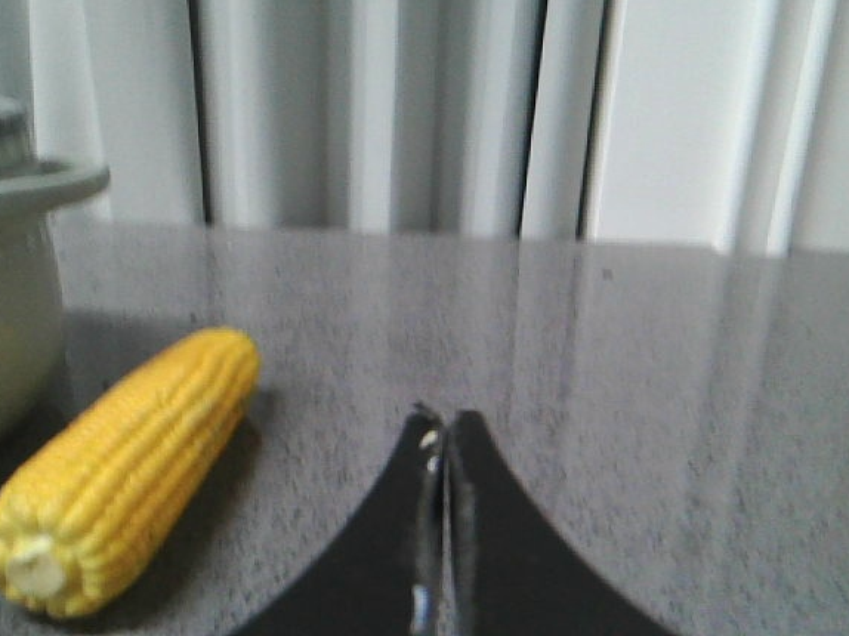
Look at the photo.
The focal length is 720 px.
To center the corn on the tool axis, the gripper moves 10.4cm to the left and 7.1cm down.
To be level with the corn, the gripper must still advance 7.7cm.
